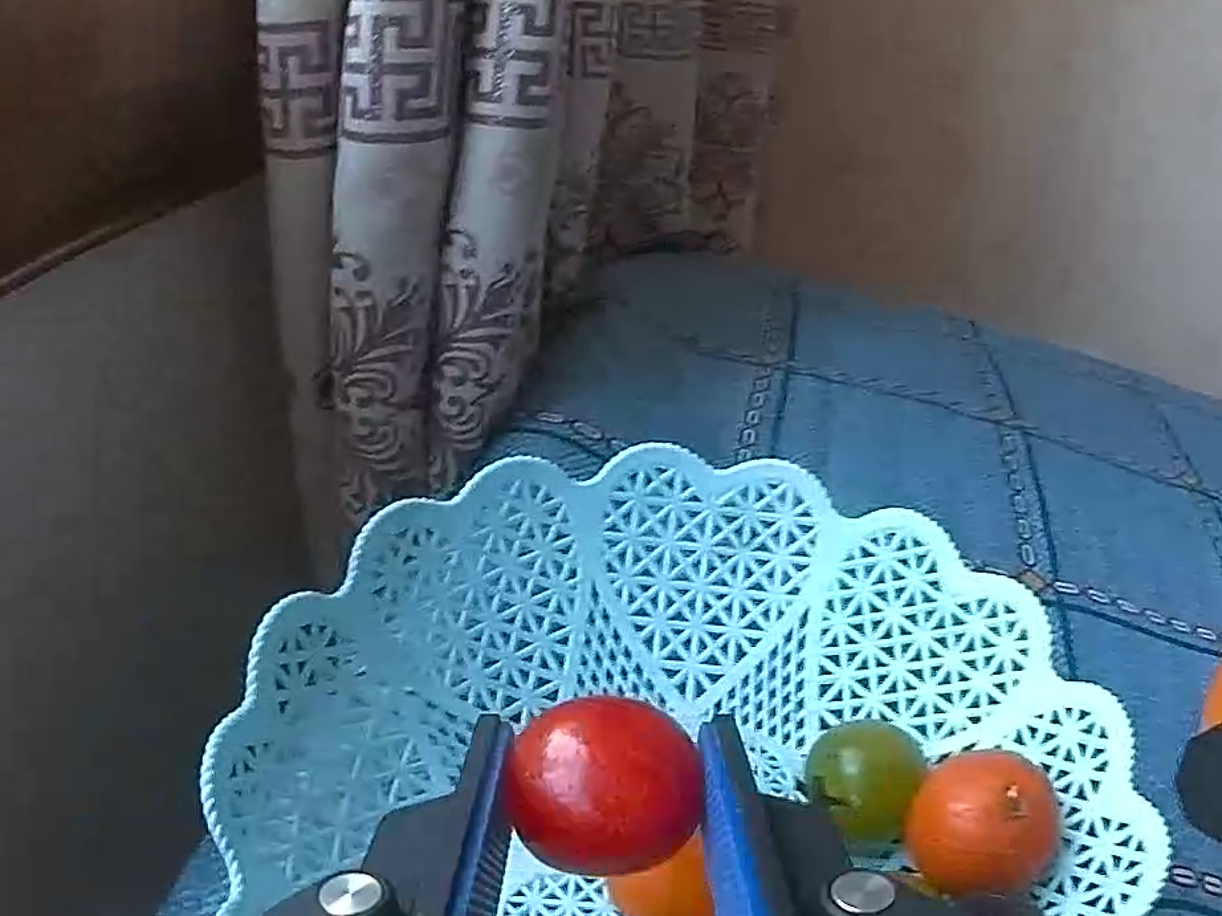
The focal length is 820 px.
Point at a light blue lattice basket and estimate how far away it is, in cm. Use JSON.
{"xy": [671, 581], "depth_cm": 24.4}
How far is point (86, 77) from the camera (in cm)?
18.9
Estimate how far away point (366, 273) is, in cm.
24.7
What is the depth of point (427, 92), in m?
0.219
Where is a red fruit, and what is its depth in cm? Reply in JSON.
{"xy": [605, 784], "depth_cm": 10.7}
